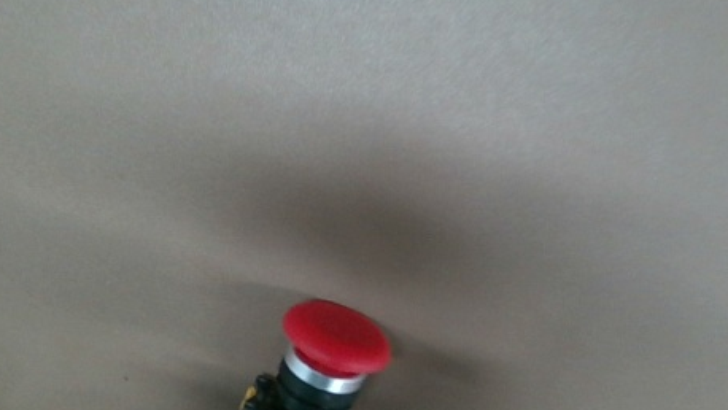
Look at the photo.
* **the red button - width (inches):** 1.5
